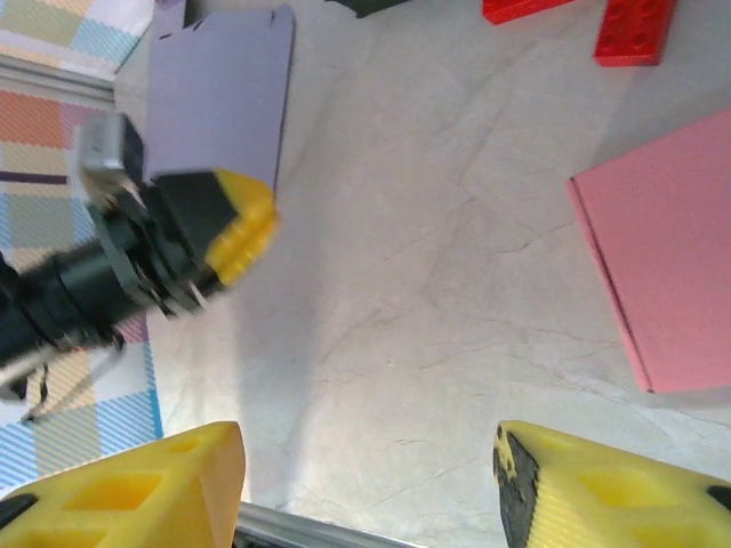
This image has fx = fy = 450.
Less than 0.24m from the camera: is that where the surface at column 243, row 38 is?

Nope

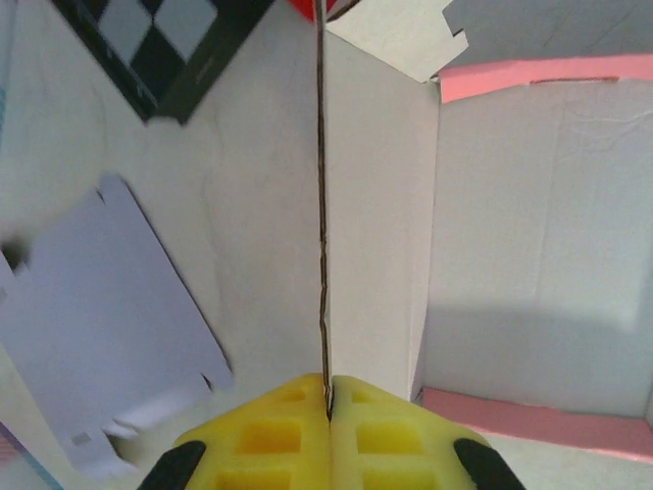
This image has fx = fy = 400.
Less than 0.04m from the camera: is that where the surface at column 339, row 387 is?

Nope

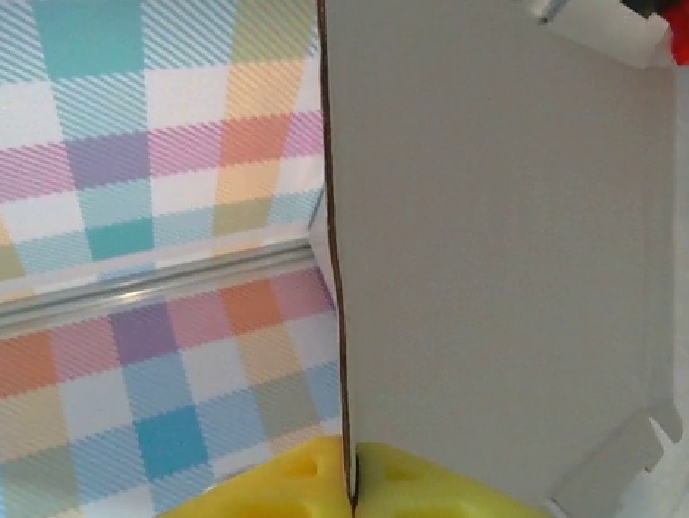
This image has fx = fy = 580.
Less than 0.3m from the camera: is that where the surface at column 305, row 6 is?

Nope

